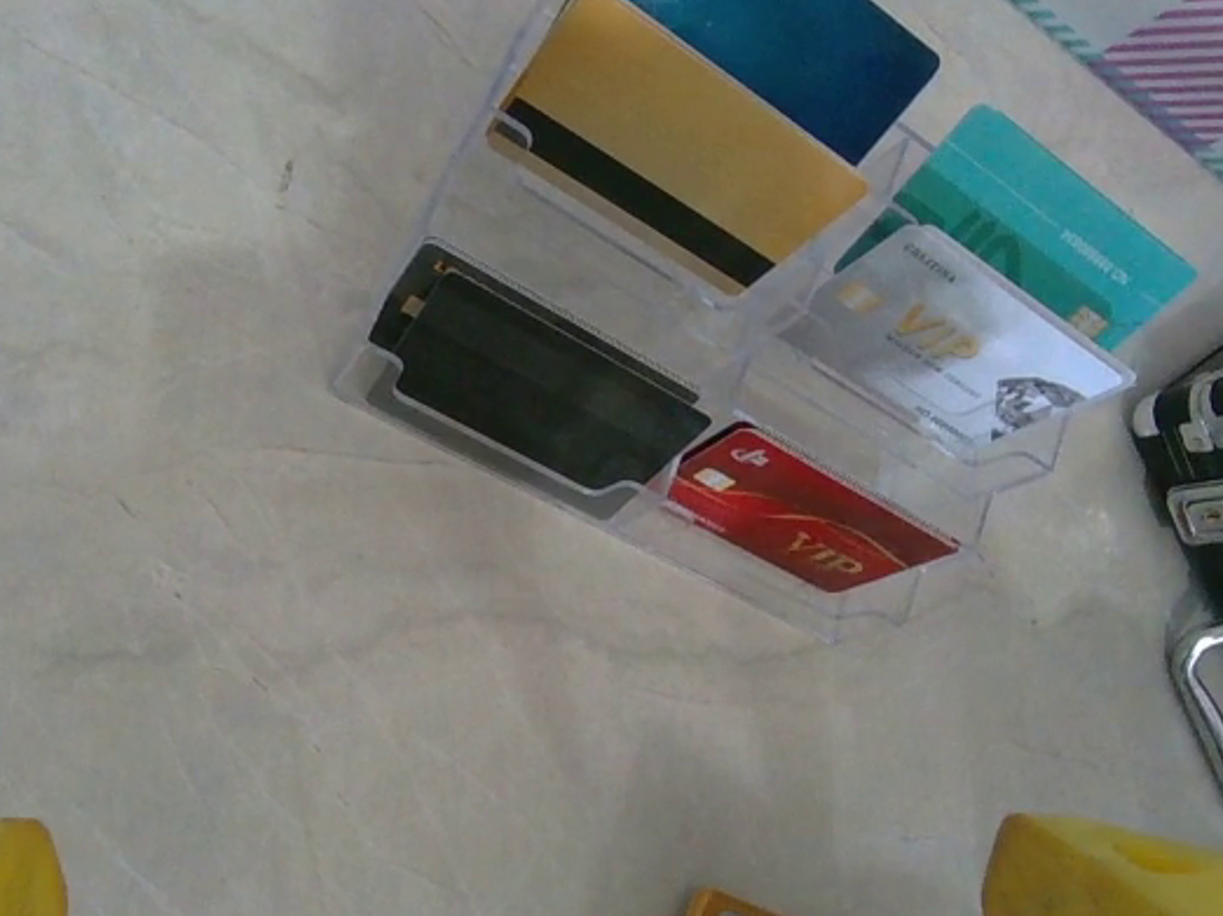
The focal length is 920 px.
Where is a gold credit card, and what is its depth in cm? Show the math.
Location: (645, 132)
Edge pixels: (535, 57), (813, 235)
Size in the image = √((813 - 535)² + (235 - 57)²) = 330 px
Physical size ≈ 8.3 cm
Depth = focal length × physical size / size in the image = 920 × 8.3 / 330 = 23.1 cm
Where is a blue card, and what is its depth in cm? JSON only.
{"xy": [774, 19], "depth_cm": 21.2}
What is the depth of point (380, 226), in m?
0.281
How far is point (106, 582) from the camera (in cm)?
23.8
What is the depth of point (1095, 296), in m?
0.259
